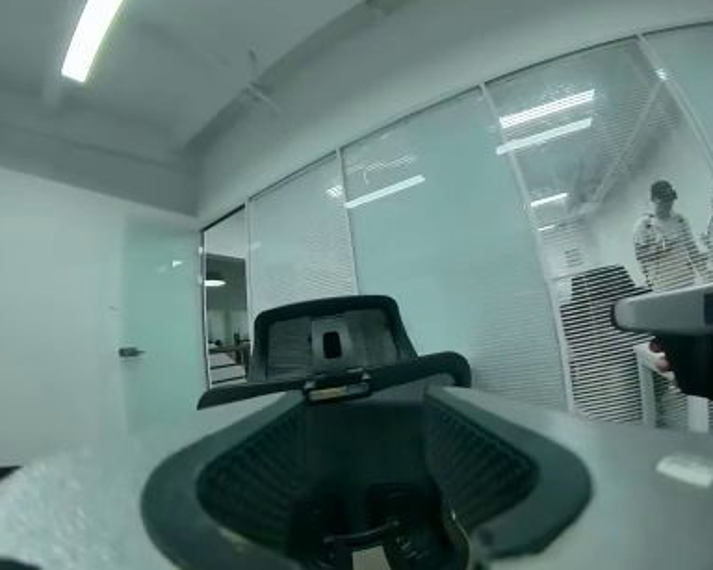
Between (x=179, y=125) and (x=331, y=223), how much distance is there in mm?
2262

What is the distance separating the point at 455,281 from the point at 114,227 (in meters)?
2.937

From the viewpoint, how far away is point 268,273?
87.26 inches

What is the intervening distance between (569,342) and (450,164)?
3.713ft

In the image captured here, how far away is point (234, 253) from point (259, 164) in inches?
35.03

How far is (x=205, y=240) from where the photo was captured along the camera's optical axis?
9.449 feet

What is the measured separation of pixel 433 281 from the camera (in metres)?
1.512

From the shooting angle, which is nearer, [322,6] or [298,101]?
[322,6]

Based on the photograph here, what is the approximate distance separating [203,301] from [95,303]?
3.467ft

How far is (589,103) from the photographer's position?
104.7cm

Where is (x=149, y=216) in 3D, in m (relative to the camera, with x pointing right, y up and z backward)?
(-2.122, 0.668, -2.426)

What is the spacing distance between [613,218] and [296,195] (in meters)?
2.059

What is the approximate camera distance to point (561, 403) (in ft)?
3.708

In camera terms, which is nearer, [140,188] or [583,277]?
[583,277]

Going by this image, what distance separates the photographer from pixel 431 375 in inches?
19.47

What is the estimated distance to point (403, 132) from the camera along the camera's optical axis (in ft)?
5.380

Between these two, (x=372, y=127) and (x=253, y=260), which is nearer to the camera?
(x=372, y=127)

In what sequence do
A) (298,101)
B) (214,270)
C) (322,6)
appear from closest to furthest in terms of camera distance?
(322,6) < (298,101) < (214,270)

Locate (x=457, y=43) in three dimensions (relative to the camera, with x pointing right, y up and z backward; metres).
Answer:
(0.688, 1.607, -1.427)

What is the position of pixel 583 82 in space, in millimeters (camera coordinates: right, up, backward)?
(1260, 1082, -1048)

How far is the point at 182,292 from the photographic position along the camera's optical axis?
2.626 m

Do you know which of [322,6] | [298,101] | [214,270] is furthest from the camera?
[214,270]

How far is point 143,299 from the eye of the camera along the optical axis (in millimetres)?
2288
